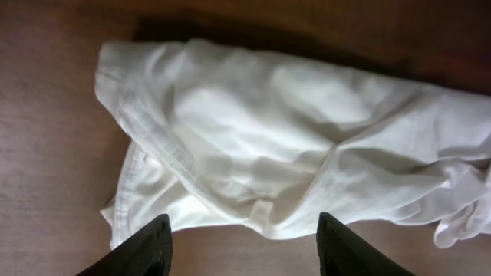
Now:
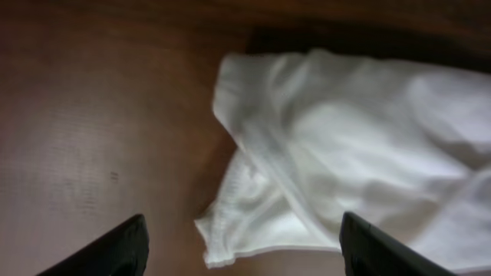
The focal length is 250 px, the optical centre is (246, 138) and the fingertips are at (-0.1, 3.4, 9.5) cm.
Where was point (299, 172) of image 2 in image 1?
[189, 153]
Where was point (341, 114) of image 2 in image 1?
[218, 98]
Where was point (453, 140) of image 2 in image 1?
[320, 121]
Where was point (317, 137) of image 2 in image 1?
[199, 120]
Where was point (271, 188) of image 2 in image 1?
[168, 172]
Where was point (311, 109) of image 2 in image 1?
[189, 93]
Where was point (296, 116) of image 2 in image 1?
[176, 100]
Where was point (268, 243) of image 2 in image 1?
[176, 225]
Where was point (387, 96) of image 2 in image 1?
[255, 83]
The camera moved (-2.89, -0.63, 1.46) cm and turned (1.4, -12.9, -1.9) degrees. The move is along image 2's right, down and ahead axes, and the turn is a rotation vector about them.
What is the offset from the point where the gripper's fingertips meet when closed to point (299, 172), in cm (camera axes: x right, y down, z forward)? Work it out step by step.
Same point in image 1: (189, 153)
Lens distortion: small
With the camera's turn undone = (189, 153) rotated by (-1.4, 12.9, 1.9) degrees = (246, 158)
Parallax in x = 246 - 299 = -53 px
Pixels from centre = 246 - 246 = 0 px
Depth = (focal length * move right - pixels from centre * move ahead) / parallax = (250 * (-2.89) - 0 * 1.46) / (-53) = (-722.5 - 0) / (-53) = -722.5 / (-53) = 13.6 cm
Right of the camera = (x - centre x) * depth / focal length = (299 - 246) * 13.6 / 250 = 2.9 cm
Down from the camera = (y - centre y) * depth / focal length = (172 - 138) * 13.6 / 250 = 1.8 cm
From the fingertips = (right, down, depth) - fingertips = (2.9, 1.8, 13.6) - (-0.1, 3.4, 9.5) = (3.0, -1.6, 4.1) cm
Would closing now pinch that exact spot? no
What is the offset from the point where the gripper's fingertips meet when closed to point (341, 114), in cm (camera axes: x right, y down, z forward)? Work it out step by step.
Same point in image 1: (218, 98)
Lens distortion: small
With the camera's turn undone = (218, 98) rotated by (-1.4, 12.9, 1.9) degrees = (276, 104)
Parallax in x = 276 - 341 = -65 px
Pixels from centre = 276 - 246 = 30 px
Depth = (focal length * move right - pixels from centre * move ahead) / parallax = (250 * (-2.89) - 30 * 1.46) / (-65) = (-722.5 - 43.8) / (-65) = -766.3 / (-65) = 11.8 cm
Right of the camera = (x - centre x) * depth / focal length = (341 - 246) * 11.8 / 250 = 4.5 cm
Down from the camera = (y - centre y) * depth / focal length = (114 - 138) * 11.8 / 250 = -1.1 cm
From the fingertips = (right, down, depth) - fingertips = (4.5, -1.1, 11.8) - (-0.1, 3.4, 9.5) = (4.6, -4.5, 2.3) cm
Would closing now pinch that exact spot? no
